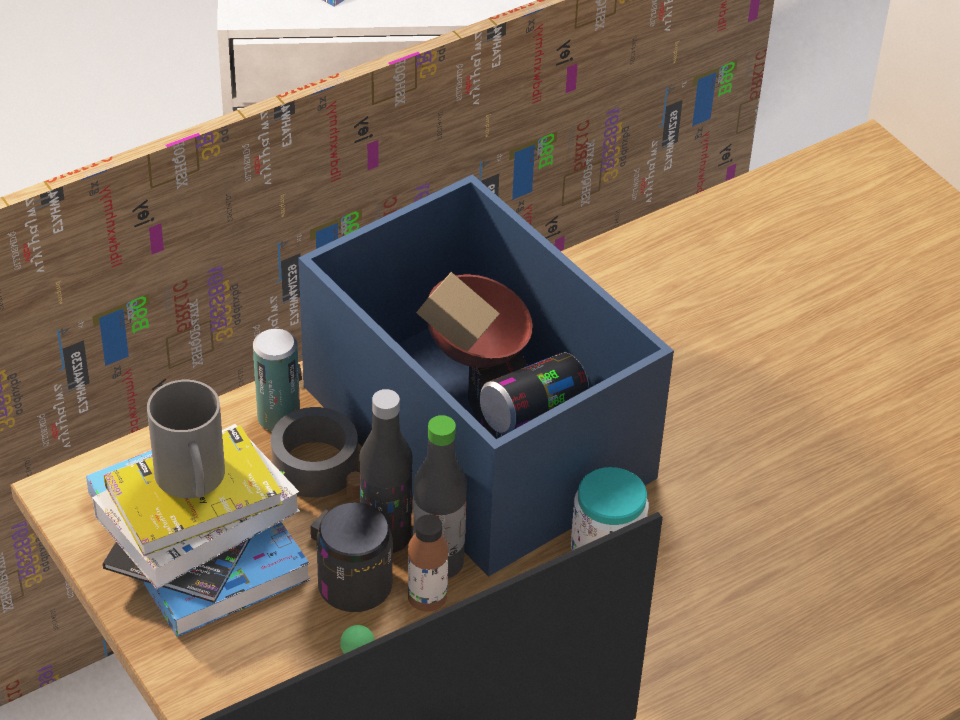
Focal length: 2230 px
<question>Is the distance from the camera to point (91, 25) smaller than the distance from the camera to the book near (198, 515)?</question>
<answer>No</answer>
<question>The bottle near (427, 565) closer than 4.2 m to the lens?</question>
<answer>Yes</answer>
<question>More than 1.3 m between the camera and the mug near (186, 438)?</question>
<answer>Yes</answer>
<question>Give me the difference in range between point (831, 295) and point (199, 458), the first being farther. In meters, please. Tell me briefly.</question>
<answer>About 0.49 m further away.</answer>
